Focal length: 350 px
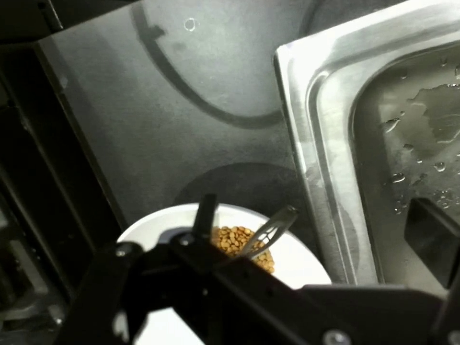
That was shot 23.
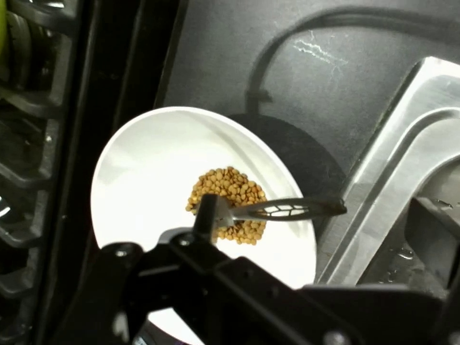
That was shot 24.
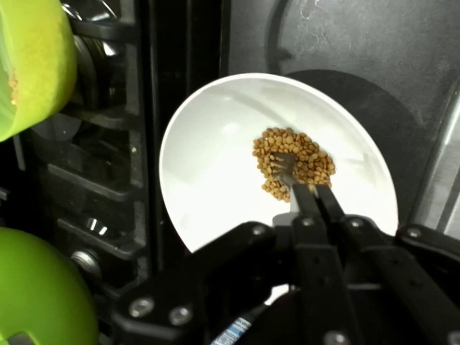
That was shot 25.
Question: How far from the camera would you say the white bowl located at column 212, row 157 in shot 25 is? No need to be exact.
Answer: 0.29 m

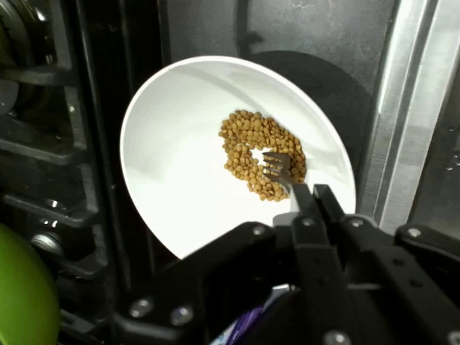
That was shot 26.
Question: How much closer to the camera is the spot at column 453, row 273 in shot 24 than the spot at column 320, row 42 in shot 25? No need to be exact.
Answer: 0.13 m

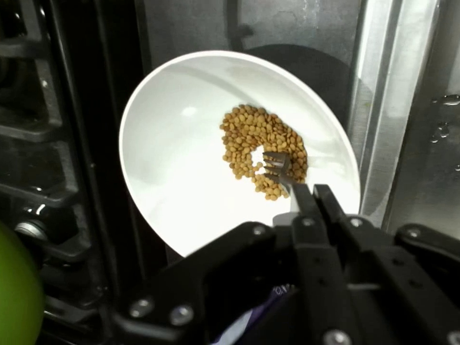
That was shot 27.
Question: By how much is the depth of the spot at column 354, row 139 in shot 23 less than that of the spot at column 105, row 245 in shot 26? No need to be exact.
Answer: 0.05 m

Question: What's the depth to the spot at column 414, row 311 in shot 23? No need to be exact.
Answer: 0.08 m

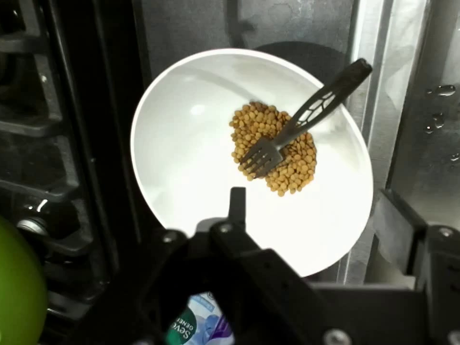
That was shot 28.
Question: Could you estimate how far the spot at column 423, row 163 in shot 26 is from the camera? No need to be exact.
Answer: 0.25 m

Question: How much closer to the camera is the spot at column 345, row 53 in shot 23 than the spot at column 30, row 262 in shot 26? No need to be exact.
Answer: 0.05 m

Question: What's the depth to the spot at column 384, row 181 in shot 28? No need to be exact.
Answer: 0.28 m

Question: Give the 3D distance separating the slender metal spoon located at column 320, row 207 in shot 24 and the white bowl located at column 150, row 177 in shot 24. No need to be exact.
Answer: 0.14 m

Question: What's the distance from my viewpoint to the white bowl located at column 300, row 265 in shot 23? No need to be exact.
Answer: 0.28 m

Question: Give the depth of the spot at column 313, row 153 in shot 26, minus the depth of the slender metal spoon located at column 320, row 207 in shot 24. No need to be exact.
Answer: 0.04 m

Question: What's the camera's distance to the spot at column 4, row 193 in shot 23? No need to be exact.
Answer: 0.26 m

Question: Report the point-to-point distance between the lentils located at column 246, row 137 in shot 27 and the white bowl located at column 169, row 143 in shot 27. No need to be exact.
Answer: 0.06 m

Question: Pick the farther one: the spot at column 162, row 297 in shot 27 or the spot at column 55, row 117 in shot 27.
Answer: The spot at column 55, row 117 in shot 27

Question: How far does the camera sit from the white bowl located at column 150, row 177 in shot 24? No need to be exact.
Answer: 0.29 m

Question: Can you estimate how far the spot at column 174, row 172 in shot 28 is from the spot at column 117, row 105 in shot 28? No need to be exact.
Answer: 0.07 m

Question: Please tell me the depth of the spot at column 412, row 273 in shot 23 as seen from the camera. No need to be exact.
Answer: 0.44 m

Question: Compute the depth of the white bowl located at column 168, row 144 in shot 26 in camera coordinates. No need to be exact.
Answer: 0.28 m

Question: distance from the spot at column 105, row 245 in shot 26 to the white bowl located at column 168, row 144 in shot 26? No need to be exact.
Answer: 0.11 m

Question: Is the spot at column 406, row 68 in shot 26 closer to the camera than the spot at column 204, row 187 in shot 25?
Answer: Yes

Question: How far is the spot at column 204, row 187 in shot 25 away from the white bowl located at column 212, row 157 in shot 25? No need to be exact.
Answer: 0.03 m

